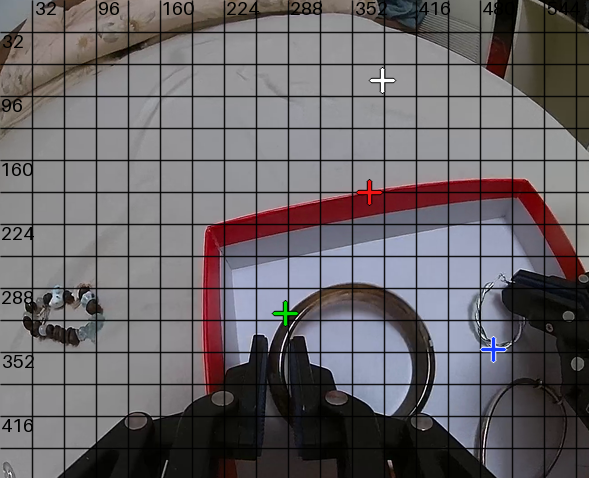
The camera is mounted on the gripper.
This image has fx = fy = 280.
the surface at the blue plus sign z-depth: 11.0 centimetres
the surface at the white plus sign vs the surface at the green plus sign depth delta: 18.6 centimetres
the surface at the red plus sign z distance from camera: 13.0 centimetres
